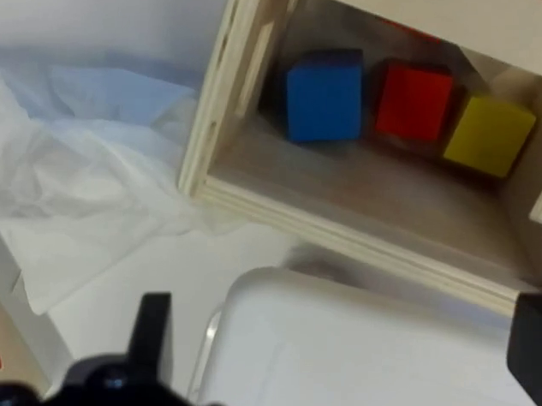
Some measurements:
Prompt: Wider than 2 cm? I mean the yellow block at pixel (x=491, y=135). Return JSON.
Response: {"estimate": true}

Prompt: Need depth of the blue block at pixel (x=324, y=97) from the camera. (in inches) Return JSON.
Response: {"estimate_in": 10.3}

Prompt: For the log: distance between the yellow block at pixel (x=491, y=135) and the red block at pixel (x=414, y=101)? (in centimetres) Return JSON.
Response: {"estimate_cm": 3.8}

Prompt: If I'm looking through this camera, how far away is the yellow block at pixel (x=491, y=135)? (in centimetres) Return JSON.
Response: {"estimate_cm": 28.5}

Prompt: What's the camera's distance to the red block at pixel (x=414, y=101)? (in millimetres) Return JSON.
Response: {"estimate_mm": 283}

